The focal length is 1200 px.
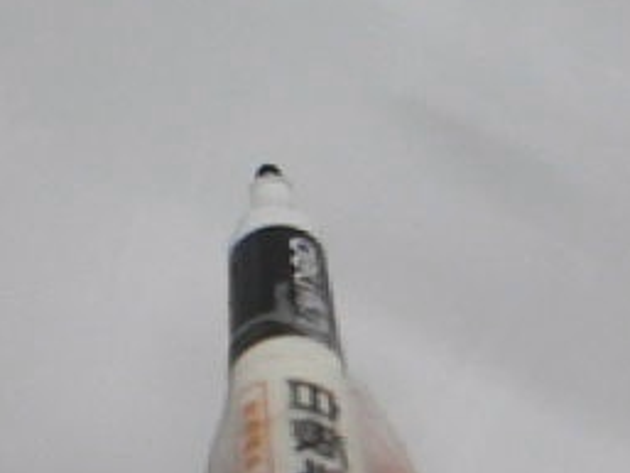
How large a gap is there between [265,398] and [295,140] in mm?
172

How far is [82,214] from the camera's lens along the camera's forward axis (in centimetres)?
33.8

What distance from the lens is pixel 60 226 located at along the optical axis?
0.343 metres

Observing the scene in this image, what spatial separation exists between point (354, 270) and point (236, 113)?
49 mm

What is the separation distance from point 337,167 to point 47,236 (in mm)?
97

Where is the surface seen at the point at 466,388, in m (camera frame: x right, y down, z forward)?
(0.037, 0.037, 0.293)

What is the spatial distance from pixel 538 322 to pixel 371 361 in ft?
0.153

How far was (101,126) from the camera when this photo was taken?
327 millimetres

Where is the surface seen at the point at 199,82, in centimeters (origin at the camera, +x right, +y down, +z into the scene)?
(-2.9, -3.9, 30.9)

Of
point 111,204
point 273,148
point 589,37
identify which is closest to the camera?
point 589,37

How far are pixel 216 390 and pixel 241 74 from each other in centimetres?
8.8

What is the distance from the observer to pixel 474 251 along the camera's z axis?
28.5 centimetres

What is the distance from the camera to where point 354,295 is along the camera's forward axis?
0.303 metres

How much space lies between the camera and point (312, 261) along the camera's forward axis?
167 millimetres

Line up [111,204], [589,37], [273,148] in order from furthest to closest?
[111,204] > [273,148] > [589,37]

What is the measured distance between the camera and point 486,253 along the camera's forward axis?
284 millimetres

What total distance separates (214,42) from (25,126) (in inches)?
2.68

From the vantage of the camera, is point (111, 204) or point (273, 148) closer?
point (273, 148)

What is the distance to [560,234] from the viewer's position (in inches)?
10.78

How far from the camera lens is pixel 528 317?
0.925ft

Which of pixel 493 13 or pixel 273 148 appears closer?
pixel 493 13

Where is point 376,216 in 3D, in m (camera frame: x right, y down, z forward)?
(0.015, -0.005, 0.295)
